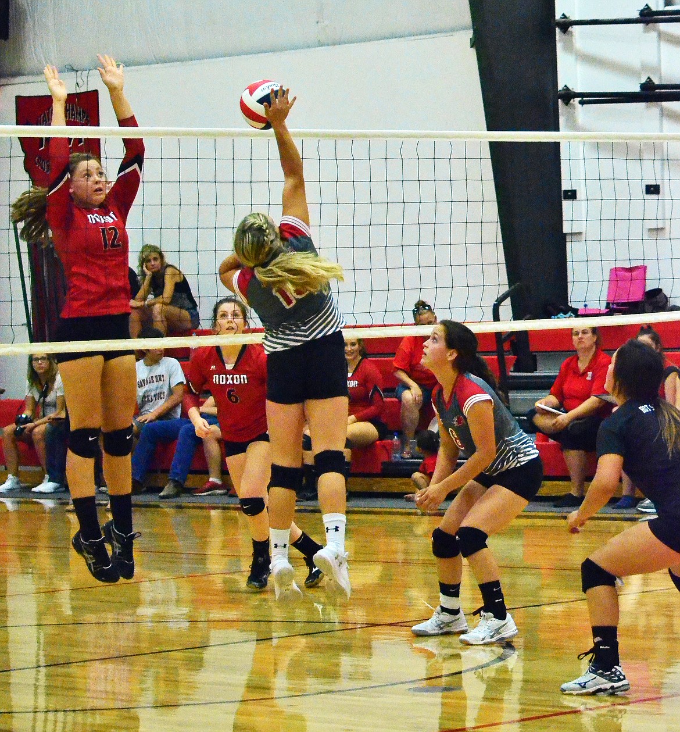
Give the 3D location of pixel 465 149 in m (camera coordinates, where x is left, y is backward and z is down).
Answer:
(-1.20, -20.12, -2.08)

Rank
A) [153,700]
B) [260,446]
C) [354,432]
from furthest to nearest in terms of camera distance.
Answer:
[354,432] → [260,446] → [153,700]

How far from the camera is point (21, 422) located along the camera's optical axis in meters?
19.7

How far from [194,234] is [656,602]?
14538mm

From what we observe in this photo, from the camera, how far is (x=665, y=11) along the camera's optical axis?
18.1 meters

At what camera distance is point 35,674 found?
7.43 metres

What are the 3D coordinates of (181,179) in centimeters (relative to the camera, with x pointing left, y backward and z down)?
(174, -2308, -205)

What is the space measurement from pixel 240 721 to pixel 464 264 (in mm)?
14443

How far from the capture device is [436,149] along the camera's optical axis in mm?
19969

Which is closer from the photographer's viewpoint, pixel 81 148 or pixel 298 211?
pixel 298 211

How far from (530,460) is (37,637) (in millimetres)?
2152

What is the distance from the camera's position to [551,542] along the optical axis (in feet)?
41.8

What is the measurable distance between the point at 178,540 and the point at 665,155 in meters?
7.07

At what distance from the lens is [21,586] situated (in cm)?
1100

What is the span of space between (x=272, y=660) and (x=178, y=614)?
5.94 ft

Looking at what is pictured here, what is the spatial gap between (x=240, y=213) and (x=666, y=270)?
546 cm

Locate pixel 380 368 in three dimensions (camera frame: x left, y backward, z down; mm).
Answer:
(-360, -18422, 20)

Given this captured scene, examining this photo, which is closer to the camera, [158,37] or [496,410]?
[496,410]

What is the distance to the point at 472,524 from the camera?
26.3 ft

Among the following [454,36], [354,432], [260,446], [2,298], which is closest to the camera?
[260,446]

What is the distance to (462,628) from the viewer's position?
851 cm

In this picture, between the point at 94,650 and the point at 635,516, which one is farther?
the point at 635,516

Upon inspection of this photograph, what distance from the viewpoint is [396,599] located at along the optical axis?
9875 millimetres
